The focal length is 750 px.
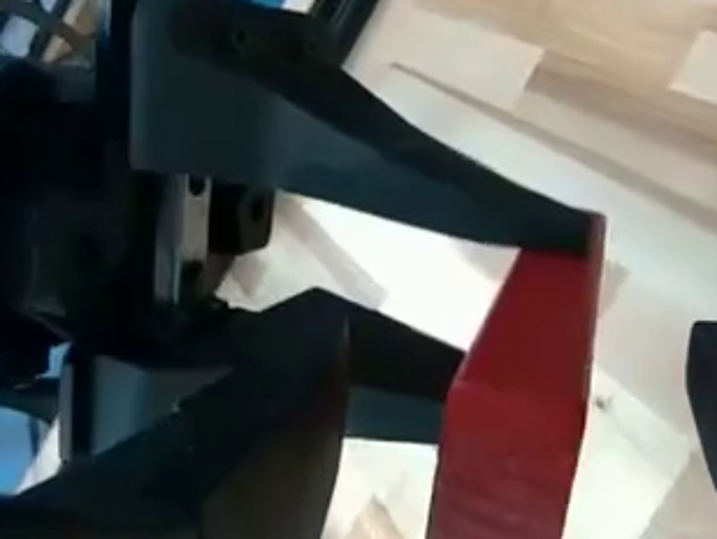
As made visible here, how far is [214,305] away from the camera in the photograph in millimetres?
174

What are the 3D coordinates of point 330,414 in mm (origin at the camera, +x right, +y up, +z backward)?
(-3, -18, -95)

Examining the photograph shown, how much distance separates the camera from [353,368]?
0.141 m

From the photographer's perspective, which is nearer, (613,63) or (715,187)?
(715,187)

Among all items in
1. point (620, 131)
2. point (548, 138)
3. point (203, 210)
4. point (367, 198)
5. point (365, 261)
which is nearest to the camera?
point (367, 198)

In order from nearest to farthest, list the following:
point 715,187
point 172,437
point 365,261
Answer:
point 172,437 → point 715,187 → point 365,261

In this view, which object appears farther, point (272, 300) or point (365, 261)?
point (272, 300)

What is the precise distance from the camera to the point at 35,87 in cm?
14.7

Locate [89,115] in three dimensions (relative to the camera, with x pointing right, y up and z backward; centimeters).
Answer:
(-5.1, 3.0, -15.0)

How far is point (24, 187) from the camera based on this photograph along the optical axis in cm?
14.8

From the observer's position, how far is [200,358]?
0.488 feet

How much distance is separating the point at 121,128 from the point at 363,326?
6.0 cm

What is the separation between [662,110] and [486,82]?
143 mm

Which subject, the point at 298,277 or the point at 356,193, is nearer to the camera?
the point at 356,193

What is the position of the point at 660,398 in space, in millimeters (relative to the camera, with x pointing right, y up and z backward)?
(126, -54, -303)

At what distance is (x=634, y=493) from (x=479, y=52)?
29.8 cm

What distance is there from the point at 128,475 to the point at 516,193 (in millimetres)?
81

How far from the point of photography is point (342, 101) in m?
0.143

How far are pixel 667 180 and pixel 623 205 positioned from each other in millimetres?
25

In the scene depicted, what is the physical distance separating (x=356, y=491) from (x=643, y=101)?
26.7 cm

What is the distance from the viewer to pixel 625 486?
304 millimetres

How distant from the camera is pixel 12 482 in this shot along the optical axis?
3.427 metres

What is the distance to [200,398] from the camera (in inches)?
3.19
